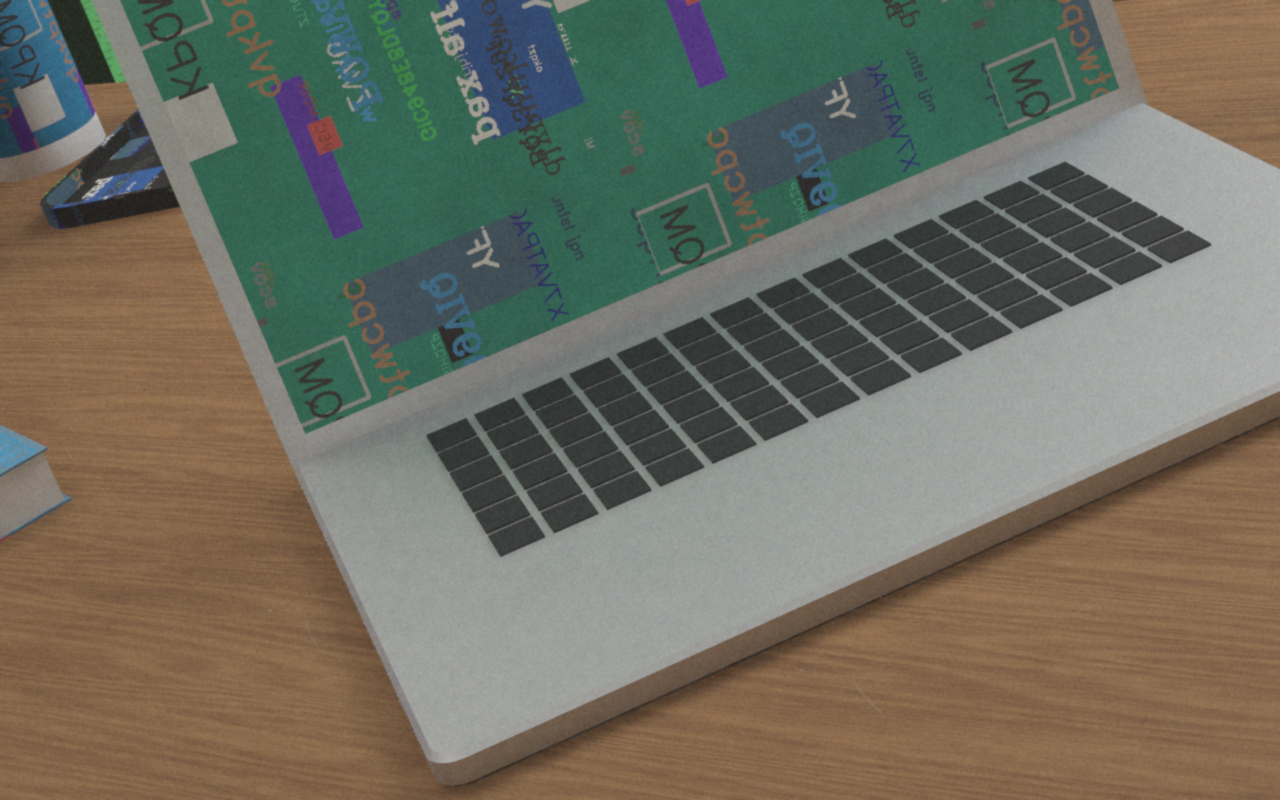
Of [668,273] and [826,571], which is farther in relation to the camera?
[668,273]

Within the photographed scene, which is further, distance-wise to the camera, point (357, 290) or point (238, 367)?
point (238, 367)

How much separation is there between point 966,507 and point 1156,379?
8.1 centimetres

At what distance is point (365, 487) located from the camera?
0.881 m

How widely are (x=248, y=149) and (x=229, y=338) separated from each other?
203mm

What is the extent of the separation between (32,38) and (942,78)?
24.89 inches

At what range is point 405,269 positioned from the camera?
0.917 meters

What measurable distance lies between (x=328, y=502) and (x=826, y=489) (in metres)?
0.198

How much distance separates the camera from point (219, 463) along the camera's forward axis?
97.0 cm

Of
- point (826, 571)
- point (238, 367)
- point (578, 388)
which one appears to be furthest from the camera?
point (238, 367)

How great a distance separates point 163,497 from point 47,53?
51.4 cm

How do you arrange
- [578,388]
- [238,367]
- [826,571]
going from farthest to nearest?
[238,367] > [578,388] > [826,571]

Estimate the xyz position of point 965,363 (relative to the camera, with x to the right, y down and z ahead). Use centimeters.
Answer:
(10.8, -1.2, 82.1)

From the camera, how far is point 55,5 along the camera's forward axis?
2.579 metres

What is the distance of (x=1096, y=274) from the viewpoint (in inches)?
33.45

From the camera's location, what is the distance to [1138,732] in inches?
25.07

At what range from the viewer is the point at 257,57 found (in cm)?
89.5

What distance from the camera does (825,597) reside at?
724 mm

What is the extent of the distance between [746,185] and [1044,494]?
0.807ft

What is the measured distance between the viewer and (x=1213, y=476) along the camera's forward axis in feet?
2.410

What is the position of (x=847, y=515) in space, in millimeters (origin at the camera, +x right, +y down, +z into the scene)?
(63, 35, 757)

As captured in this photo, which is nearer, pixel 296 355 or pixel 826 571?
pixel 826 571

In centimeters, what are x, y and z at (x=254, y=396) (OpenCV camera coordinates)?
(-15.8, -0.1, 102.0)
